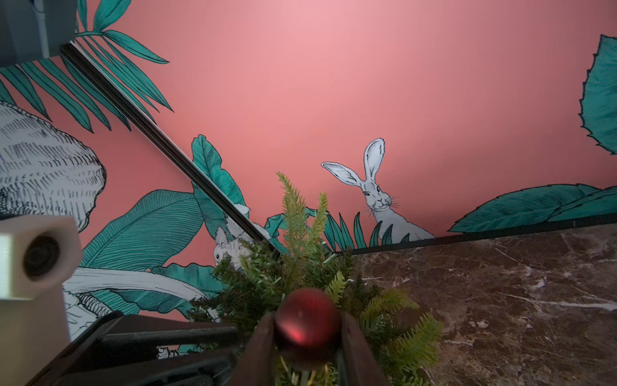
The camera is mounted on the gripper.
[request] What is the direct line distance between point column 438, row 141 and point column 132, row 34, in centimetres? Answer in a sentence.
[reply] The direct distance between point column 438, row 141 and point column 132, row 34 works out to 73.8 centimetres.
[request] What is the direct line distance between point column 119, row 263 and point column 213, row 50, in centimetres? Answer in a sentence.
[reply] The direct distance between point column 119, row 263 and point column 213, row 50 works out to 56.5 centimetres.
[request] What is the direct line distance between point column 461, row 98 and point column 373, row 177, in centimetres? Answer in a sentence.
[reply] The direct distance between point column 461, row 98 and point column 373, row 177 works out to 21.0 centimetres.
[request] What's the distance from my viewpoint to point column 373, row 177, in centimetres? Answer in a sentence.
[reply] In this image, the depth of point column 373, row 177 is roughly 50.7 centimetres.
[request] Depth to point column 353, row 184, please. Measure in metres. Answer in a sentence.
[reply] From the lens, point column 353, row 184 is about 0.543 metres away.
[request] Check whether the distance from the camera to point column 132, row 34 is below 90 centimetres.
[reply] yes
